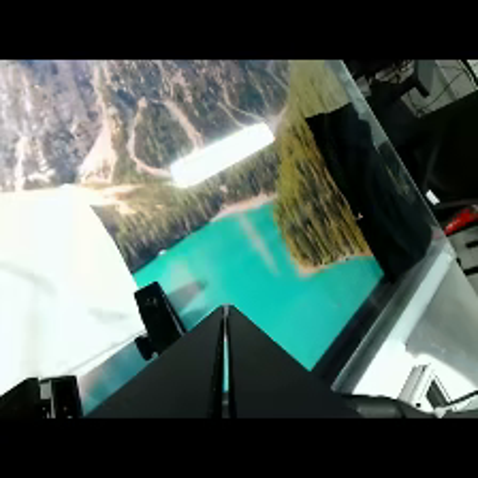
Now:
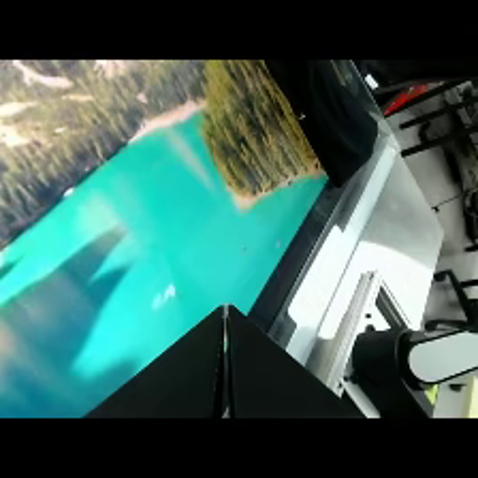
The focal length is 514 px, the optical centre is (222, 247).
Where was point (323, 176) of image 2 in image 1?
[378, 266]
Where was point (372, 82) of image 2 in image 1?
[432, 197]
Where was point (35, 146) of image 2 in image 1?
[140, 216]
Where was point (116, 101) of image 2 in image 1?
[203, 189]
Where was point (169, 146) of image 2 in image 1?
[243, 227]
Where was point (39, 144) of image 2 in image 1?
[143, 215]
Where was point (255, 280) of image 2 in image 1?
[309, 350]
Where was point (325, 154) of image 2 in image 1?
[379, 248]
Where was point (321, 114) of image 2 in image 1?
[377, 214]
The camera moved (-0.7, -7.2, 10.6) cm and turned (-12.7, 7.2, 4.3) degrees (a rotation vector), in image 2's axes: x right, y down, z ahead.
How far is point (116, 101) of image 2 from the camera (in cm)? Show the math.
Match in image 1: (203, 189)
Lens distortion: small
Without the rotation = (203, 189) rotated by (12.7, -7.2, -4.3) degrees = (126, 71)
Shift in y = 71 - 101 = -30 px
Pixels from centre = 71 - 247 = -176 px
Depth = (focal length * move down - pixels from centre * move ahead) / shift = (514 * (-7.2) - (-176) * 10.6) / (-30) = (-3700.8 - (-1865.6)) / (-30) = -1835.2 / (-30) = 61.2 cm
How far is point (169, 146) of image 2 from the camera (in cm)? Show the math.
Match in image 1: (243, 227)
Lens distortion: small
Without the rotation = (243, 227) rotated by (12.7, -7.2, -4.3) degrees = (172, 111)
Shift in y = 111 - 146 = -35 px
Pixels from centre = 111 - 247 = -136 px
Depth = (focal length * move down - pixels from centre * move ahead) / shift = (514 * (-7.2) - (-136) * 10.6) / (-35) = (-3700.8 - (-1441.6)) / (-35) = -2259.2 / (-35) = 64.5 cm
